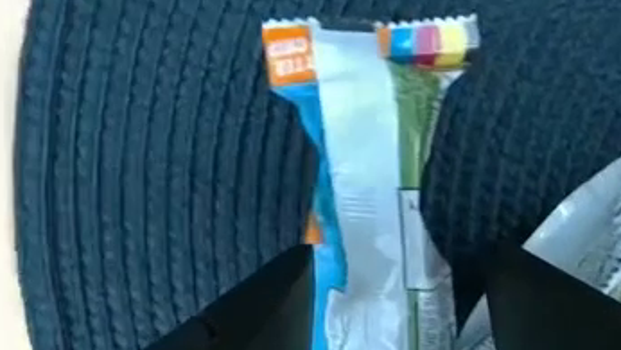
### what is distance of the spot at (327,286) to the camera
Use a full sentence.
From the lens, the spot at (327,286) is about 11.1 cm away.

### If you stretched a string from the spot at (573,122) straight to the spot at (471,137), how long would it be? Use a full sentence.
The segment joining the spot at (573,122) and the spot at (471,137) has a length of 2.4 cm.

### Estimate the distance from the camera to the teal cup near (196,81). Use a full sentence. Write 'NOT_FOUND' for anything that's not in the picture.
NOT_FOUND

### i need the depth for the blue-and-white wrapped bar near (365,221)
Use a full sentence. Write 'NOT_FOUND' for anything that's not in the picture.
Looking through the camera, the blue-and-white wrapped bar near (365,221) is about 11.0 cm away.

